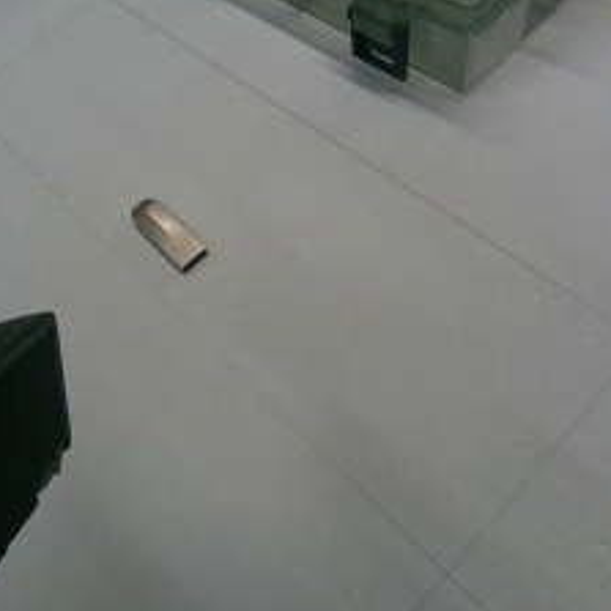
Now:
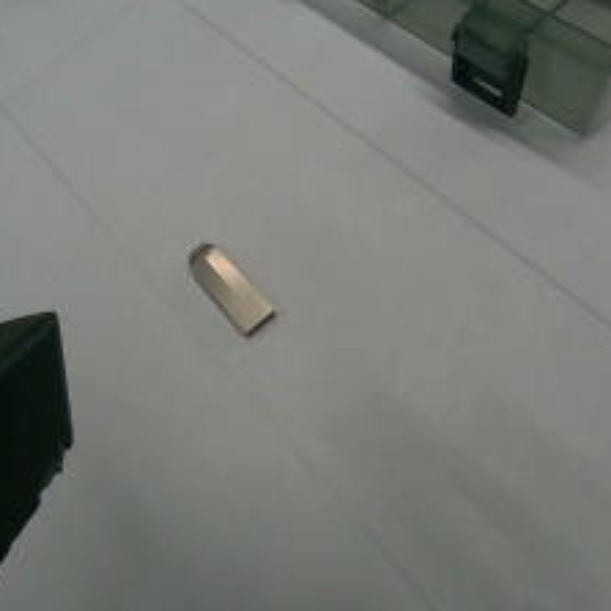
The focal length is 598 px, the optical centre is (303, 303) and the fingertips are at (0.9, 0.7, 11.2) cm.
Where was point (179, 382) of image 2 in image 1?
[124, 314]
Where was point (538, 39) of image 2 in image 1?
[412, 10]
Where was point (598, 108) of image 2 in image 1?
[467, 64]
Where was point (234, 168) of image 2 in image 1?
[170, 137]
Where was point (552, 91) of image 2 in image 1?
[431, 55]
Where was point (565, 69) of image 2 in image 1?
[437, 34]
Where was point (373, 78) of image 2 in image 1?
[289, 58]
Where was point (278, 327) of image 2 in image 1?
[210, 263]
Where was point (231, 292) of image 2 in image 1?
[169, 237]
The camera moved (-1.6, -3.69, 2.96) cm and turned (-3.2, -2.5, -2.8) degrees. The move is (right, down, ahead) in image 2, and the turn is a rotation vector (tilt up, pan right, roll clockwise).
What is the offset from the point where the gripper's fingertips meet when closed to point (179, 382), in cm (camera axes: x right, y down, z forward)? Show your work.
In image 1: (124, 314)
Lens distortion: small
Without the rotation = (124, 314) rotated by (3.2, 2.5, 2.8) degrees = (152, 273)
Disparity in y = 273 − 382 = -109 px
Pixels from centre = 273 − 303 = -30 px
Depth = (focal length × move down − pixels from centre × move ahead) ÷ disparity = (598 × (-3.69) − (-30) × 2.96) ÷ (-109) = (-2206.62 − (-88.8)) ÷ (-109) = -2117.82 ÷ (-109) = 19.4 cm
Right of the camera = (x − centre x) × depth ÷ focal length = (179 − 303) × 19.4 ÷ 598 = -4.0 cm
Down from the camera = (y − centre y) × depth ÷ focal length = (382 − 303) × 19.4 ÷ 598 = 2.6 cm
Offset = (right, down, depth) − fingertips = (-4.0, 2.6, 19.4) − (0.9, 0.7, 11.2) = (-4.9, 1.9, 8.2) cm
Between the fingers? no
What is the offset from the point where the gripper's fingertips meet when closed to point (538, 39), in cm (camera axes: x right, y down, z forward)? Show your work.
In image 1: (412, 10)
Lens distortion: small
Without the rotation = (412, 10) rotated by (3.2, 2.5, 2.8) degrees = (459, -29)
Disparity in x = 459 − 538 = -79 px
Pixels from centre = 459 − 303 = 156 px
Depth = (focal length × move right − pixels from centre × move ahead) ÷ disparity = (598 × (-1.6) − 156 × 2.96) ÷ (-79) = (-956.8 − 461.76) ÷ (-79) = -1418.56 ÷ (-79) = 18.0 cm
Right of the camera = (x − centre x) × depth ÷ focal length = (538 − 303) × 18.0 ÷ 598 = 7.1 cm
Down from the camera = (y − centre y) × depth ÷ focal length = (39 − 303) × 18.0 ÷ 598 = -7.9 cm
Offset = (right, down, depth) − fingertips = (7.1, -7.9, 18.0) − (0.9, 0.7, 11.2) = (6.2, -8.6, 6.8) cm
Between the fingers? no
